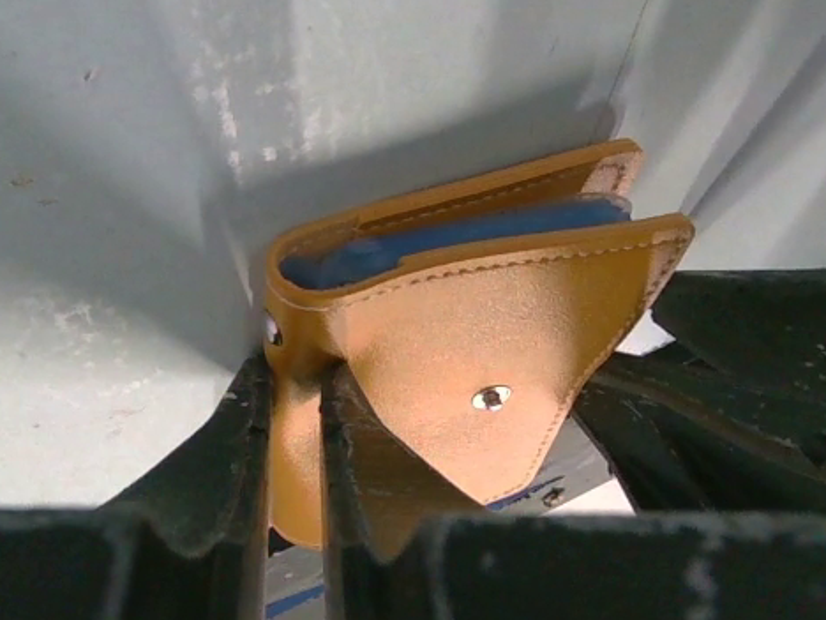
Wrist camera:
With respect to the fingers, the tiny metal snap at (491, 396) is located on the right.
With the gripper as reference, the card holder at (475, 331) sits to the right.
